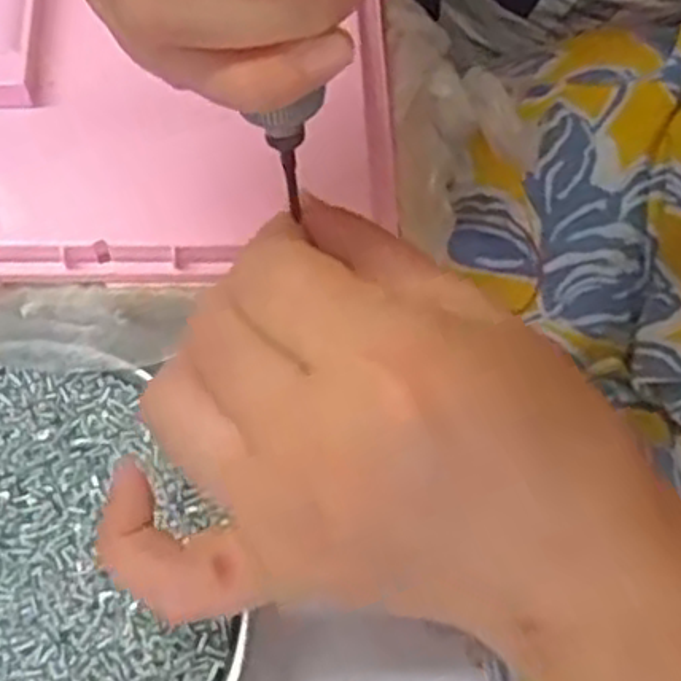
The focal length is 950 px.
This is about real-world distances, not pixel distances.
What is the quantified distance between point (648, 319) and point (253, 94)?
30.5 centimetres

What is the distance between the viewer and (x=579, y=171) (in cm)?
44.8

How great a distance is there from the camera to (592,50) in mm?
481

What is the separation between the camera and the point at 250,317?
8.73 inches

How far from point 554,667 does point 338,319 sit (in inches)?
3.72

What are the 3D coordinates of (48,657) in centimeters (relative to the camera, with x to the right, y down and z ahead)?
(-8.3, 8.8, 28.0)

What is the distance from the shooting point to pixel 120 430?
30.8cm

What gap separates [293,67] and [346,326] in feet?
0.196

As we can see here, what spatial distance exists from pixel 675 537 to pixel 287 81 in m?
0.138

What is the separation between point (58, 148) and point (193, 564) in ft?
0.460

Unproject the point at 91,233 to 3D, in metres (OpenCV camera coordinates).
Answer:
(-0.077, -0.033, 0.287)

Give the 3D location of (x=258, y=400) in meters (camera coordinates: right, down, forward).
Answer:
(-0.019, 0.012, 0.215)

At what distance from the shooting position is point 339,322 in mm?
208

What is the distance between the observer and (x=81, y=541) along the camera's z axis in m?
0.295

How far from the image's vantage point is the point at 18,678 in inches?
10.93

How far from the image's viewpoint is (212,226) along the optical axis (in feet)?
0.949

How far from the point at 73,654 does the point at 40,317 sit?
0.325 feet

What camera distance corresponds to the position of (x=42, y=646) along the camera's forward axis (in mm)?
280
